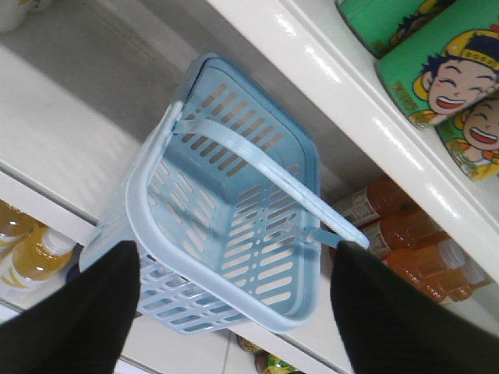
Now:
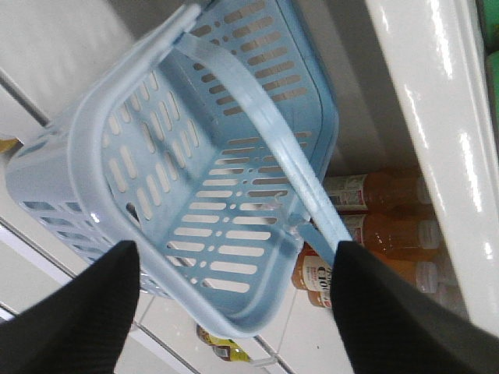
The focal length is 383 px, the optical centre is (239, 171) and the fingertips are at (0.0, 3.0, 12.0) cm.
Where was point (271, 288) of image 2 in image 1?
[308, 286]
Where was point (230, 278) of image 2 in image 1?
[274, 293]
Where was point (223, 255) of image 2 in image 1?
[263, 280]
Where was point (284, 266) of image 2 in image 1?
[311, 268]
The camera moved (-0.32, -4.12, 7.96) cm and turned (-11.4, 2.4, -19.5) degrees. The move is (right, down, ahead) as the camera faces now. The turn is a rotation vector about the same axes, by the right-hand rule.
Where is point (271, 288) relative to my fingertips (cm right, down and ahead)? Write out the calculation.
Match in image 1: (308, 286)
Lens distortion: small
With the camera's turn undone = (308, 286) rotated by (11.4, -2.4, 19.5) degrees = (261, 220)
Shift in y = 220 - 288 = -68 px
Pixels from centre = 220 - 171 = 49 px
Depth = (focal length × move down - pixels from centre × move ahead) / shift = (383 × (-4.12) - 49 × 7.96) / (-68) = (-1577.96 - 390.04) / (-68) = -1968 / (-68) = 28.9 cm
Right of the camera = (x - centre x) × depth / focal length = (271 - 239) × 28.9 / 383 = 2.4 cm
Down from the camera = (y - centre y) × depth / focal length = (288 - 171) × 28.9 / 383 = 8.8 cm
Offset = (right, down, depth) - fingertips = (2.4, 8.8, 28.9) - (0.0, 3.0, 12.0) = (2.4, 5.8, 16.9) cm
Between the fingers? no
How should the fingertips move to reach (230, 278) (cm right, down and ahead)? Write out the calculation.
Match in image 1: (274, 293)
Lens distortion: small
With the camera's turn undone = (274, 293) rotated by (11.4, -2.4, 19.5) degrees = (229, 216)
Shift in y = 216 - 278 = -62 px
Pixels from centre = 216 - 171 = 45 px
Depth = (focal length × move down - pixels from centre × move ahead) / shift = (383 × (-4.12) - 45 × 7.96) / (-62) = (-1577.96 - 358.2) / (-62) = -1936.16 / (-62) = 31.2 cm
Right of the camera = (x - centre x) × depth / focal length = (230 - 239) × 31.2 / 383 = -0.7 cm
Down from the camera = (y - centre y) × depth / focal length = (278 - 171) × 31.2 / 383 = 8.7 cm
Offset = (right, down, depth) - fingertips = (-0.7, 8.7, 31.2) - (0.0, 3.0, 12.0) = (-0.7, 5.7, 19.2) cm
Between the fingers? no
